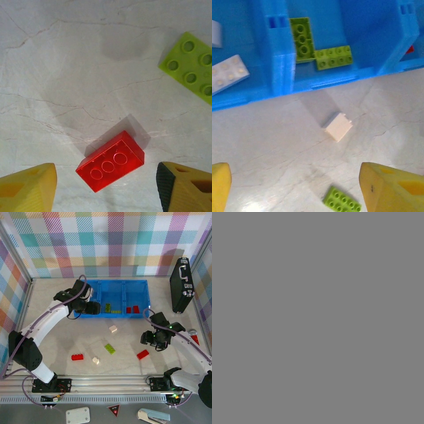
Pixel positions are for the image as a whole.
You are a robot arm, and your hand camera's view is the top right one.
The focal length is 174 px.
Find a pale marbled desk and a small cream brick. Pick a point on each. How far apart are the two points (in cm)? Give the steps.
Pale marbled desk: pixel (243, 146), depth ≈ 26.0 cm
Small cream brick: pixel (337, 127), depth ≈ 28.1 cm
Offset across the image ≈ 14.9 cm
Depth offset = 28.1 − 26.0 = 2.1 cm
Distance = √(offset across the image² + depth offset²) = √(14.9² + 2.1²) = 15.0 cm
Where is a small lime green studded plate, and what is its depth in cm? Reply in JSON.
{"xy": [342, 200], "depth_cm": 28.2}
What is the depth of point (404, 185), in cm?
6.9
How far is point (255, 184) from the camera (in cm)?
26.3
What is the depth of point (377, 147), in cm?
31.5
